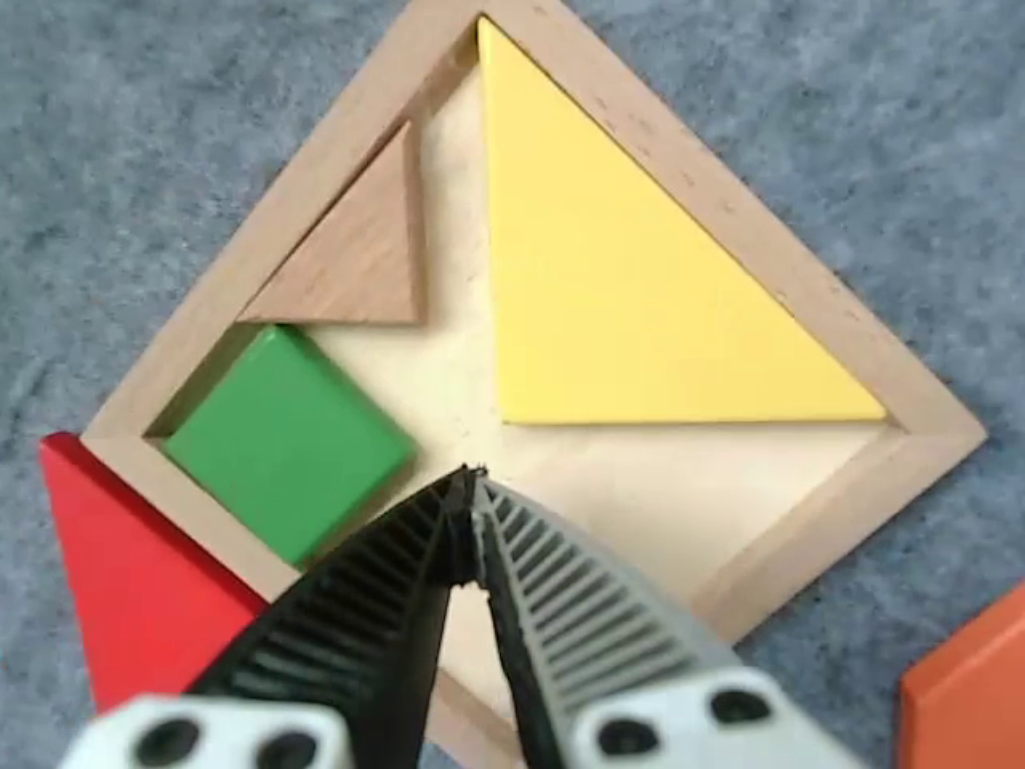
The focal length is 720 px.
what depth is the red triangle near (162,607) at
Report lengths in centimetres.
Around 15.3 cm.
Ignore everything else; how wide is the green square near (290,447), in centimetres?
It measures about 3.6 cm.
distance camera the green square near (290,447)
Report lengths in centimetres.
Depth: 14.1 cm.
